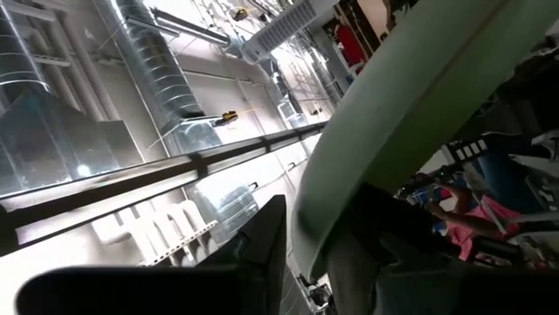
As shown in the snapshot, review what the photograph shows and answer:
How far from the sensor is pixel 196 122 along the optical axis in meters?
2.834

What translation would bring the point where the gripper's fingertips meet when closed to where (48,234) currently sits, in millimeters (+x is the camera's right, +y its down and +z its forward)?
(-959, 304, 1050)

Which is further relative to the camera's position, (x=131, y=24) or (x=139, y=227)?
(x=131, y=24)

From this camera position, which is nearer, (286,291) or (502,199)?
(502,199)

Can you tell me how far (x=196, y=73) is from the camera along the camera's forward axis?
3718mm

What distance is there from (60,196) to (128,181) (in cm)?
33.2

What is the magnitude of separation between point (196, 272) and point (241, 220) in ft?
9.103

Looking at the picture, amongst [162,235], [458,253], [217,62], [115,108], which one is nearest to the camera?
[458,253]

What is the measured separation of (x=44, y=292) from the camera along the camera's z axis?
0.034 m

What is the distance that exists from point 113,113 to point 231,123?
61.97 inches

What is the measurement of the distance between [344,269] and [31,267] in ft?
7.523

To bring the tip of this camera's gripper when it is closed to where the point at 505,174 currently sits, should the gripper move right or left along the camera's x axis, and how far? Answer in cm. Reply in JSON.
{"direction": "right", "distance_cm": 155.8}

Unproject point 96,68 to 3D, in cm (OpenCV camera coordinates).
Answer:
(-165.4, -79.3, 256.0)

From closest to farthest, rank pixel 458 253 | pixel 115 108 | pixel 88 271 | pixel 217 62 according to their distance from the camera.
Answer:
pixel 88 271 → pixel 458 253 → pixel 115 108 → pixel 217 62

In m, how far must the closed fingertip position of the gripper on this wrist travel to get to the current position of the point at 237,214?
2.696

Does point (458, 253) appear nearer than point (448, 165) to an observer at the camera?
Yes

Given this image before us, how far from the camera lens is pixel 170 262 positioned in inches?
74.41

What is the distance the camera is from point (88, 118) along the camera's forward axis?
1.774m

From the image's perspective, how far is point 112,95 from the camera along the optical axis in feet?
8.397

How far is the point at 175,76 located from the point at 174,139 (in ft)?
2.205

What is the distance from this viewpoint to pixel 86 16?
2745mm

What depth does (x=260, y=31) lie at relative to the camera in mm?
1887

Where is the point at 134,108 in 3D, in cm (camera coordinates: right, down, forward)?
(-137.4, -45.9, 270.8)

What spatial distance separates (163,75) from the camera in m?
2.785

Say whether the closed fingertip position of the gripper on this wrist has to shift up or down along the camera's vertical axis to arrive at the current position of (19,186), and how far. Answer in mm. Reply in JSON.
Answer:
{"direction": "down", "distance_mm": 125}

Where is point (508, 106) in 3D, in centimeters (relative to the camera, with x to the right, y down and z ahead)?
(32.6, -7.0, 39.6)

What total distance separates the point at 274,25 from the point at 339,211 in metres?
1.969
